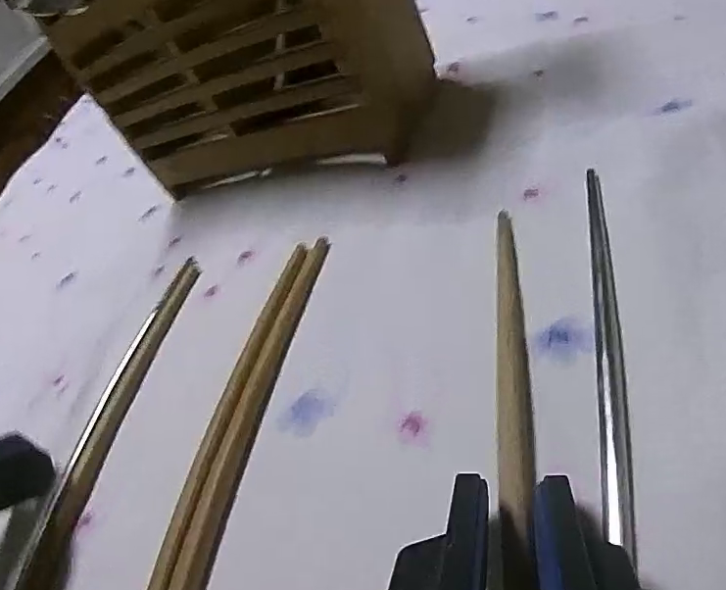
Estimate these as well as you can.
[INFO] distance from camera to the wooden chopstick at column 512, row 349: 0.152 m.
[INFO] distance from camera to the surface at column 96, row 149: 0.450 m.
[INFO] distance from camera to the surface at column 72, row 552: 0.183 m.
